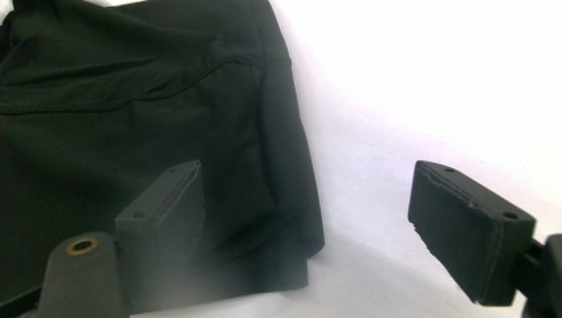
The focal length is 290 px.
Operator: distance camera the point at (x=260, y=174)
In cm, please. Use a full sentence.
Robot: Looking through the camera, the point at (x=260, y=174) is about 16.1cm away.
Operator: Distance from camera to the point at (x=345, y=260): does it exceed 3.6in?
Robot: Yes.
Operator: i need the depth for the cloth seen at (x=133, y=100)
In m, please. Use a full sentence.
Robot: The distance from the camera to the cloth seen at (x=133, y=100) is 0.194m.
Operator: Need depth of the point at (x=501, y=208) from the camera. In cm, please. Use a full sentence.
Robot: The z-distance from the camera to the point at (x=501, y=208) is 6.8cm.
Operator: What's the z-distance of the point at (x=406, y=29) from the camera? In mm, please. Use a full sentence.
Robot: The distance between the lens and the point at (x=406, y=29) is 230mm.
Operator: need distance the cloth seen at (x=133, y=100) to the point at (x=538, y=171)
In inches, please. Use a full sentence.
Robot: The Euclidean distance from the cloth seen at (x=133, y=100) to the point at (x=538, y=171) measures 9.8in.
